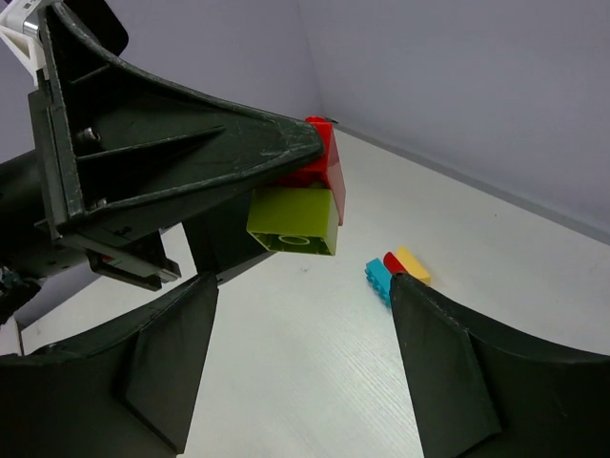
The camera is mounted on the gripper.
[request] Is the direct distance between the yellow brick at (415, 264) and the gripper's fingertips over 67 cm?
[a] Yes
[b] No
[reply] b
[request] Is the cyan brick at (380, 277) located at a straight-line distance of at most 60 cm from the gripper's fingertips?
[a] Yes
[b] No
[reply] a
